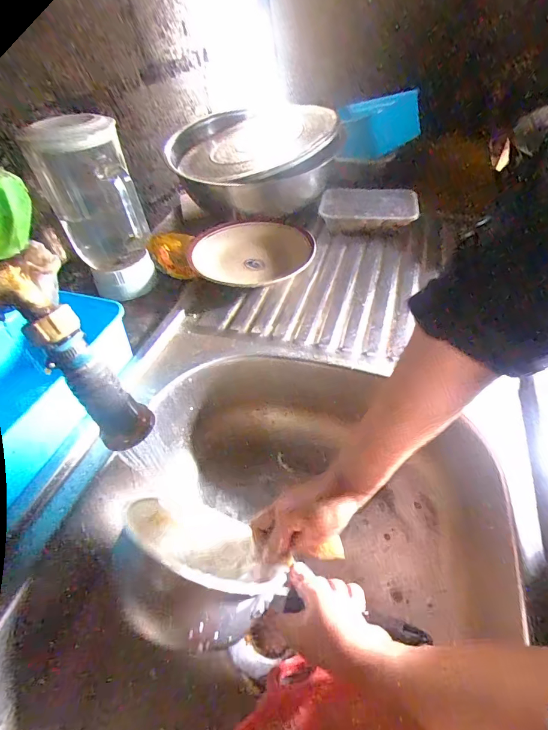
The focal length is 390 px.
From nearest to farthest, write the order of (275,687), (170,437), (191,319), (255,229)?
(275,687) < (170,437) < (191,319) < (255,229)

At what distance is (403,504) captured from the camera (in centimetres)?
48.5

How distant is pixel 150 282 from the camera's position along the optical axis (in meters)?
0.656

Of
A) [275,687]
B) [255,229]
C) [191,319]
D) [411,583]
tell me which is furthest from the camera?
[255,229]

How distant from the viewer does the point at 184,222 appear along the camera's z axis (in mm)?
837

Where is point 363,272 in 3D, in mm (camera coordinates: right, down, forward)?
(144, -150, 634)

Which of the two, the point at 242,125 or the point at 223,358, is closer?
the point at 223,358

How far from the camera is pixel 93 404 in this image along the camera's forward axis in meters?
0.271

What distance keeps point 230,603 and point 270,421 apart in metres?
0.268

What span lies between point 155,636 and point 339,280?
1.662ft

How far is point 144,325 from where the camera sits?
571mm

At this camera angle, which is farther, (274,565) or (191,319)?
(191,319)

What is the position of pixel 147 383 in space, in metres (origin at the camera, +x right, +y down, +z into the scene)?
(-0.160, 0.023, 0.497)

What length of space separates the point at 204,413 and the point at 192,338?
0.105 meters

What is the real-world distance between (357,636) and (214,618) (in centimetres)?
11.6

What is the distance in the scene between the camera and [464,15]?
0.509 meters

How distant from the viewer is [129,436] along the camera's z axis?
0.289m

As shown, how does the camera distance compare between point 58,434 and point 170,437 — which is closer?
point 58,434

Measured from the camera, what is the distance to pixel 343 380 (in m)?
0.511

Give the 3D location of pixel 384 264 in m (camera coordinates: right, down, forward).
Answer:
(0.183, -0.167, 0.649)

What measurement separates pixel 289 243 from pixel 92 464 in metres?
0.531

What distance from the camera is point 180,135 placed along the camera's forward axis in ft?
2.501

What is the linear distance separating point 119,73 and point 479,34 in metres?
0.632
